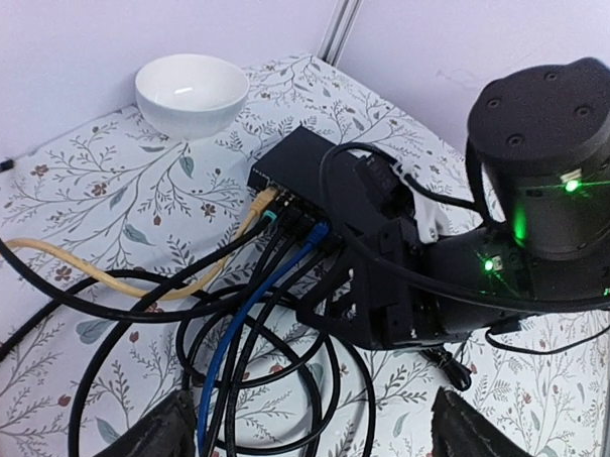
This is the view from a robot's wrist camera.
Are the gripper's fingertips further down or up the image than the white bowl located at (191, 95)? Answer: down
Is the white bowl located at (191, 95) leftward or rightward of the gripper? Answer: left
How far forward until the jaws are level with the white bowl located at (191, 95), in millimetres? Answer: 317
